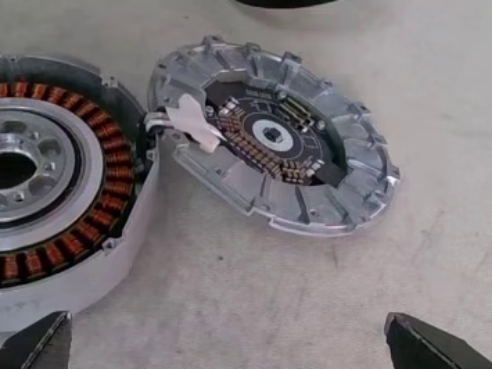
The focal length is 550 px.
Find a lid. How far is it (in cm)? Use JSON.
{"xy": [293, 153], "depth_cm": 18.5}
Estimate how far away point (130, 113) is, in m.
0.178
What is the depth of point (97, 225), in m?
0.154
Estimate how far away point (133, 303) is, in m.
0.171
